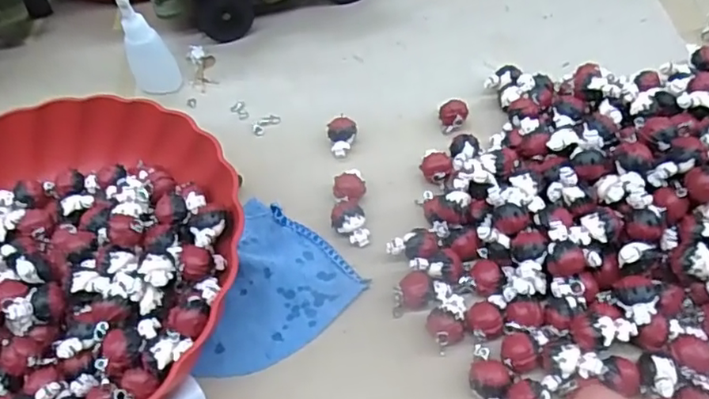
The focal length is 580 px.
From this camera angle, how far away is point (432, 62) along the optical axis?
0.467m

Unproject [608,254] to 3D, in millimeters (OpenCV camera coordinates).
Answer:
(140, 30, 320)

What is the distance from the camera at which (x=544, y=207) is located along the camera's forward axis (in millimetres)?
333

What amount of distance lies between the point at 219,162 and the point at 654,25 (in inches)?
14.48

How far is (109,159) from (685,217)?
1.184ft

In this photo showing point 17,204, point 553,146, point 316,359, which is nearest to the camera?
point 316,359

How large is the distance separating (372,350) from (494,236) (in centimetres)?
9.6

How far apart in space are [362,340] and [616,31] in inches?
13.18

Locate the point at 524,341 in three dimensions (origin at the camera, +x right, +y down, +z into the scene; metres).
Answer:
(0.087, 0.072, 0.297)

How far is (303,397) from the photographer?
0.979 ft

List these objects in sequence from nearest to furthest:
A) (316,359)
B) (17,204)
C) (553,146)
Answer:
(316,359), (553,146), (17,204)

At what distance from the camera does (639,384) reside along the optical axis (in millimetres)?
285

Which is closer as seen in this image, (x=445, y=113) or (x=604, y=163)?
(x=604, y=163)

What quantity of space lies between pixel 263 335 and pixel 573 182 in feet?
0.639

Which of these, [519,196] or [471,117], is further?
[471,117]

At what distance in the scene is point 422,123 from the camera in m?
0.424

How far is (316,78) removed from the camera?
0.466 metres

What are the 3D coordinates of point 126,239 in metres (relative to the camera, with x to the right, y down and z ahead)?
(-0.127, 0.022, 0.325)

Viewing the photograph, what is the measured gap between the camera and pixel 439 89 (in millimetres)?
448

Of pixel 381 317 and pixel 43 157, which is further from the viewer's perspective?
pixel 43 157

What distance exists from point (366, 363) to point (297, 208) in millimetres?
115

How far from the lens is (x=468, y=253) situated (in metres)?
0.338

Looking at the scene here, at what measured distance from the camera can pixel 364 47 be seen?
1.592 feet
